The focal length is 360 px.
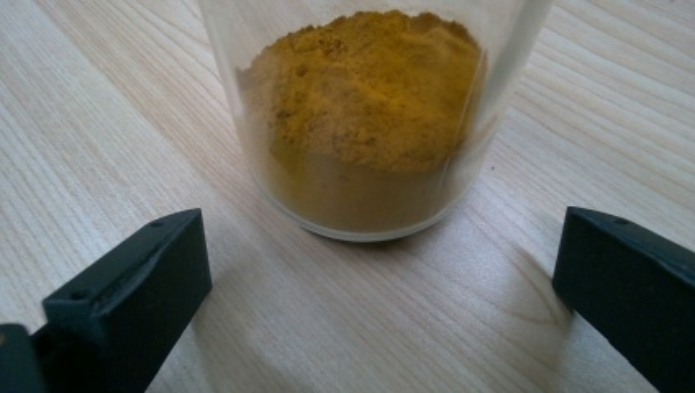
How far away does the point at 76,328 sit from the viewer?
0.06 metres

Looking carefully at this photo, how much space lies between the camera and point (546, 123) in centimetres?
13.2

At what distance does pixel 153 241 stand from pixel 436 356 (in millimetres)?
80

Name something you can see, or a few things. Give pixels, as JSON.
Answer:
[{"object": "powder jar", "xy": [369, 123]}]

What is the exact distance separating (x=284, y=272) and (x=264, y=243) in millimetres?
13

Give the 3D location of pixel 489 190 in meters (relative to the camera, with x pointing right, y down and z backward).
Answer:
(0.049, -0.002, -0.122)

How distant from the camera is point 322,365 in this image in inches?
4.02

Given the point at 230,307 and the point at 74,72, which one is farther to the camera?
the point at 74,72

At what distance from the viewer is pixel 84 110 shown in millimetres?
152

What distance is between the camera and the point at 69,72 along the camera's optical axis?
0.536 feet

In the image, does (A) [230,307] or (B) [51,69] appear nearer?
(A) [230,307]

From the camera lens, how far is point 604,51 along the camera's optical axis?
0.14 m

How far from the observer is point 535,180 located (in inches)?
4.81

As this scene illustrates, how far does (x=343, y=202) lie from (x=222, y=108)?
8.0 cm

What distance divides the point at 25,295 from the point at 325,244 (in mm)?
100

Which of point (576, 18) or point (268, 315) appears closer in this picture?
point (268, 315)

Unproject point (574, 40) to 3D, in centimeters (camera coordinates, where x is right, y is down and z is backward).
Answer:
(9.6, -6.6, -14.8)

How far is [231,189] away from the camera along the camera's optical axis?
12.9 cm
